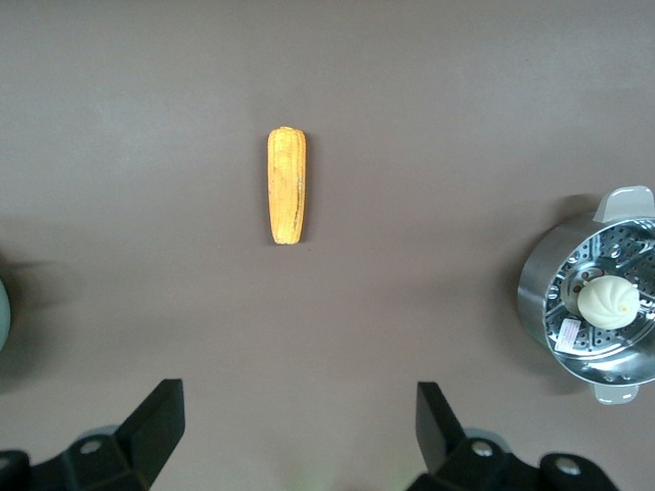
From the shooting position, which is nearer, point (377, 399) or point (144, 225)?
point (144, 225)

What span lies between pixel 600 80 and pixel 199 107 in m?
0.546

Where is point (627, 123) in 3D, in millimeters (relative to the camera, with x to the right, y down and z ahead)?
(414, -172, 545)

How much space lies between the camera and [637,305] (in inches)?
21.86

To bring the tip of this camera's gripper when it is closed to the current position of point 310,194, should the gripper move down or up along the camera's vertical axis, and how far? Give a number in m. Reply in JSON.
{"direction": "up", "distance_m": 0.134}

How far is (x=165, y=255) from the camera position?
57.8 cm

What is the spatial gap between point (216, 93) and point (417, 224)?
332mm

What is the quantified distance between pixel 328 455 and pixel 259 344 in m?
0.229

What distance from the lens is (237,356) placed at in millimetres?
615

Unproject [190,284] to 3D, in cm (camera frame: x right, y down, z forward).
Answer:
(-20.7, 5.6, 58.9)

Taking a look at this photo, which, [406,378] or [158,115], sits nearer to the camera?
[158,115]

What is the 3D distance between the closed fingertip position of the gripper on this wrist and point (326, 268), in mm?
423

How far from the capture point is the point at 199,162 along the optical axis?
0.551 meters

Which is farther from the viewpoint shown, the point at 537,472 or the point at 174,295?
the point at 174,295

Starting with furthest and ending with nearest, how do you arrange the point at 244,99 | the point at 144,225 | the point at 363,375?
the point at 363,375, the point at 144,225, the point at 244,99

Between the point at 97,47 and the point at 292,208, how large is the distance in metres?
0.333

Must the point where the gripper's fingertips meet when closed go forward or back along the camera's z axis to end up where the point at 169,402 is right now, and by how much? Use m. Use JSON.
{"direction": "back", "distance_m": 0.028}

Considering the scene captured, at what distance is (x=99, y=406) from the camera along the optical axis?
63.1 centimetres

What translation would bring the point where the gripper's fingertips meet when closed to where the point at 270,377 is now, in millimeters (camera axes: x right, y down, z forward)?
(-83, 147, 460)

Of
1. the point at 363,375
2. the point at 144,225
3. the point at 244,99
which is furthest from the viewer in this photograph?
the point at 363,375

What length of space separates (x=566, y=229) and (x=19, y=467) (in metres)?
0.618

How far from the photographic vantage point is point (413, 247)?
58.1cm

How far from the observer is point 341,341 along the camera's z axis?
2.008 feet

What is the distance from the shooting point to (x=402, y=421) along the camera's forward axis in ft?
2.115

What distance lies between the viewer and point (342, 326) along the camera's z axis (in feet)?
1.991

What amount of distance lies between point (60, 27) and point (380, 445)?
2.518 ft

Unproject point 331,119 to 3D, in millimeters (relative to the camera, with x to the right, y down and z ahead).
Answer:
(1, -175, 541)
